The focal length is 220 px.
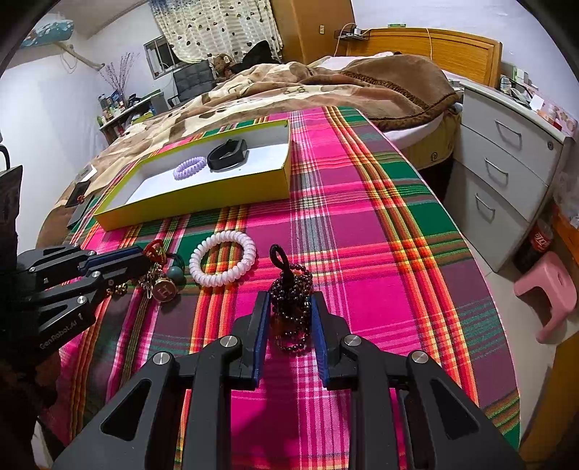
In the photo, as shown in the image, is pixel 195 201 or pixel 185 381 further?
pixel 195 201

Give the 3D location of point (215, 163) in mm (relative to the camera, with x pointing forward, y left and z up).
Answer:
(265, 93, 102)

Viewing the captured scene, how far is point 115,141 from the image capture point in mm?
1005

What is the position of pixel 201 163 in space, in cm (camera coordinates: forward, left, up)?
(28.9, 12.5, 11.3)

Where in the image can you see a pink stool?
(550, 289)

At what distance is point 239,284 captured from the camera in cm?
15.4

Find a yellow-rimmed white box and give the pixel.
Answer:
(203,195)

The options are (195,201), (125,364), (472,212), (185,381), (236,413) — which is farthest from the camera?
(472,212)

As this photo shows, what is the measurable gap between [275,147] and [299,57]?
6.589ft

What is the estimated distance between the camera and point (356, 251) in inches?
6.10

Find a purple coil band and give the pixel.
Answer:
(189, 167)

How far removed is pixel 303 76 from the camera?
103.4cm

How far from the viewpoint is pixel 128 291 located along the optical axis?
0.547ft

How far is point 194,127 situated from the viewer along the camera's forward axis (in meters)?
0.701

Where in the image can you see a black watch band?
[228, 155]

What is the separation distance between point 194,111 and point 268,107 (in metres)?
0.475

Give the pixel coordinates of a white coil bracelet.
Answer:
[223, 262]

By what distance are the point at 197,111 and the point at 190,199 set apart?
0.944 meters

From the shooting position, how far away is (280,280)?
0.409ft

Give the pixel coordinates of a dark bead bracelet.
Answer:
(292, 307)

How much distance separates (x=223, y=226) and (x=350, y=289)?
4.97 inches

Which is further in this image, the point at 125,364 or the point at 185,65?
the point at 185,65

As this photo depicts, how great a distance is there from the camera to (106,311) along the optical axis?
15.4cm
